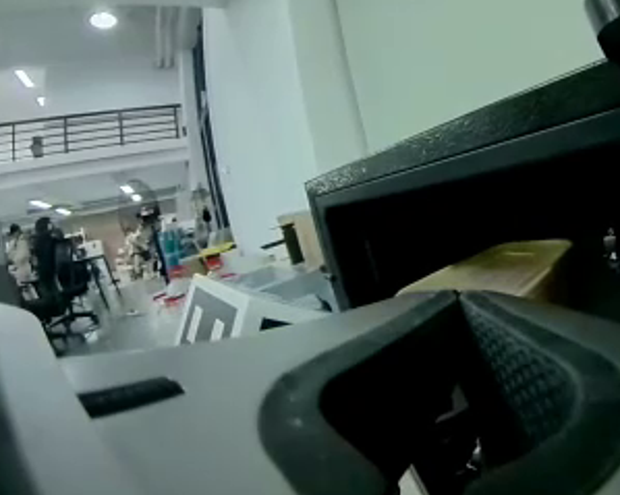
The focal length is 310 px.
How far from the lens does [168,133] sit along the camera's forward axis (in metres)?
7.07

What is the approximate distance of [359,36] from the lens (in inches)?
41.56

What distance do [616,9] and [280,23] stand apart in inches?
58.50

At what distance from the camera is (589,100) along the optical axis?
7.4 centimetres

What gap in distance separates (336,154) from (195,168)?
595.6cm

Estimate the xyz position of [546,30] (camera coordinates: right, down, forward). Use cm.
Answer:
(47.8, -45.6, 42.3)

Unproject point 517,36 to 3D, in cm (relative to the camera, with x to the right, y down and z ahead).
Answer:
(44.7, -47.8, 49.4)

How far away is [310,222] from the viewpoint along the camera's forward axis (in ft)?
4.41

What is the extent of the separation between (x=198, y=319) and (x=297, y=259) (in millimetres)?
1250

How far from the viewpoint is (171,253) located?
230.41 inches

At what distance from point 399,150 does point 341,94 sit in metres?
1.14

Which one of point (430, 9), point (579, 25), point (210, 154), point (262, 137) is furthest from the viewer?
point (210, 154)

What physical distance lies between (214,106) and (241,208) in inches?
44.41

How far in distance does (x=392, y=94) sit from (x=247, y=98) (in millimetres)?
1193

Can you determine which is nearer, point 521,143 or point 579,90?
point 579,90

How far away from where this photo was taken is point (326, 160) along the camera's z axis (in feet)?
3.95

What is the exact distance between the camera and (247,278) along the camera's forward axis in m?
1.58

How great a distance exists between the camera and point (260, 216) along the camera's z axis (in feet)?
7.32

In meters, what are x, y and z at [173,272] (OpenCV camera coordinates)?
(-0.971, 0.202, 2.450)

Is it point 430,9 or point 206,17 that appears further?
point 206,17

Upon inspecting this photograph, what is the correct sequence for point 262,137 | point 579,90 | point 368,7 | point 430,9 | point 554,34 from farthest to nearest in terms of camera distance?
1. point 262,137
2. point 368,7
3. point 430,9
4. point 554,34
5. point 579,90

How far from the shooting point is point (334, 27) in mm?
1168

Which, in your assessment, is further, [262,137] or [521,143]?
[262,137]
